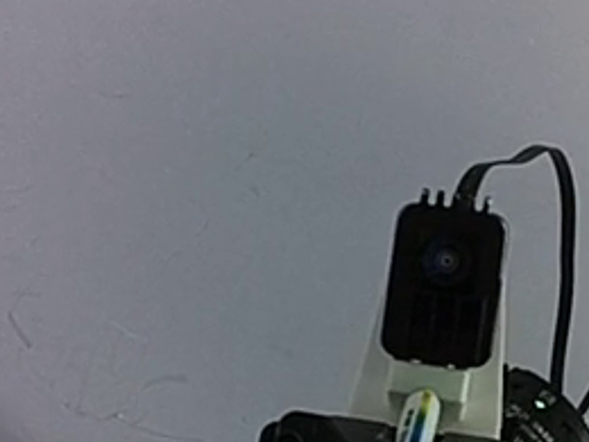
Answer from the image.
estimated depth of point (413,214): 24 cm.
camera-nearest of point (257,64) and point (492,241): Point (492,241).
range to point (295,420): 23 cm.
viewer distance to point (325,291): 75 cm.
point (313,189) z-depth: 75 cm.
